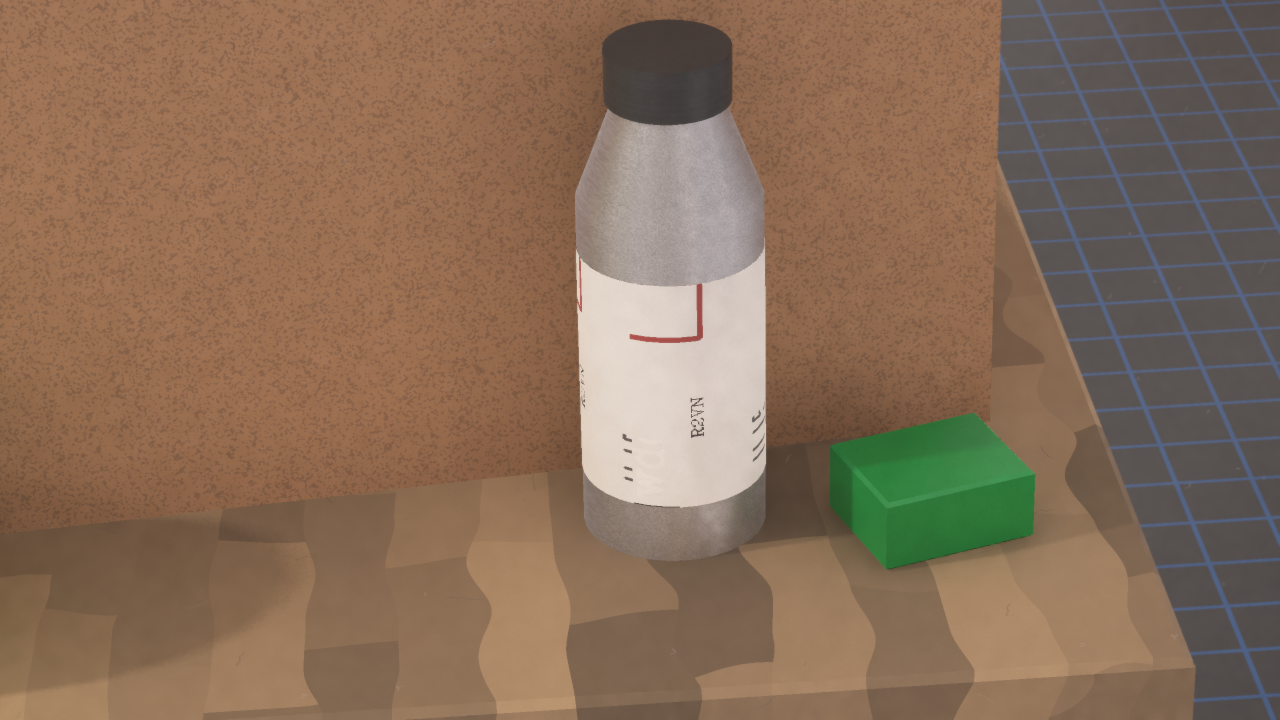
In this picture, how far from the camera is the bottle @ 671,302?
912 millimeters
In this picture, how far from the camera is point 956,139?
961 millimeters
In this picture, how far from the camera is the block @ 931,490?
936 millimeters
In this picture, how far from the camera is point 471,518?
965 millimeters
